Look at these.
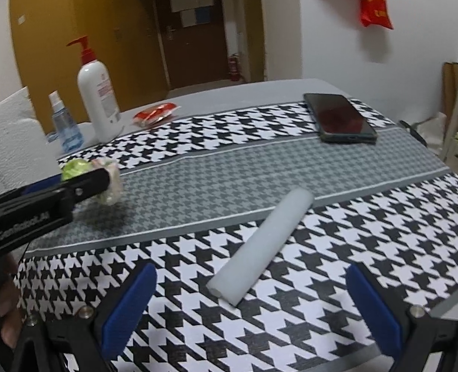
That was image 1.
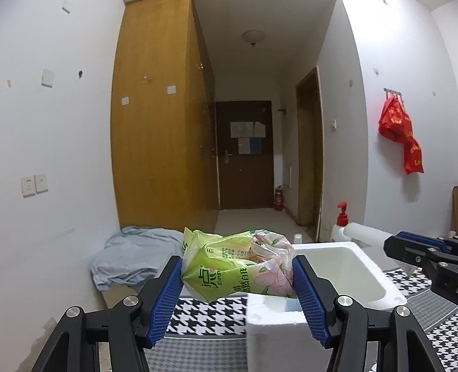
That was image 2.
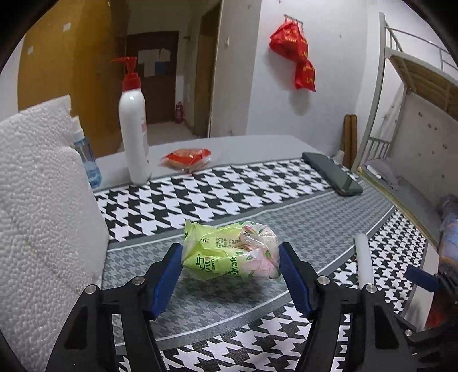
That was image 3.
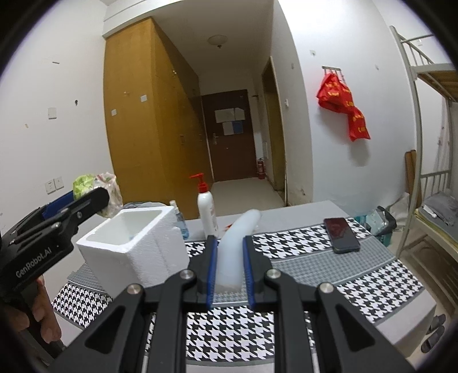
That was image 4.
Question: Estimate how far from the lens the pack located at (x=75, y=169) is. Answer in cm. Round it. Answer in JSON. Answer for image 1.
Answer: {"answer_cm": 18}

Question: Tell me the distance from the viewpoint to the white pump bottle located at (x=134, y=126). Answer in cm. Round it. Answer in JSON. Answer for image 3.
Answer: {"answer_cm": 20}

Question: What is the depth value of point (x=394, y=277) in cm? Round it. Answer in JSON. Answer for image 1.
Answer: {"answer_cm": 12}

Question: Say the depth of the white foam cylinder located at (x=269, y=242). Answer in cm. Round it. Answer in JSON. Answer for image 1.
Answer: {"answer_cm": 15}

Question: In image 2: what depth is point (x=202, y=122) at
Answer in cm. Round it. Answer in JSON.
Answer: {"answer_cm": 217}

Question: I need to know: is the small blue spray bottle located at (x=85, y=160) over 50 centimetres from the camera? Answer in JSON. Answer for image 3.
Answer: {"answer": false}

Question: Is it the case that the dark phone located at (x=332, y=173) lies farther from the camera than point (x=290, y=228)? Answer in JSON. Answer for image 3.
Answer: {"answer": true}

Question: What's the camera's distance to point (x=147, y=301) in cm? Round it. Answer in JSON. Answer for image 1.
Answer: {"answer_cm": 10}

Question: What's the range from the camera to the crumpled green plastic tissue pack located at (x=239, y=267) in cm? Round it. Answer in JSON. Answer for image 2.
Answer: {"answer_cm": 10}

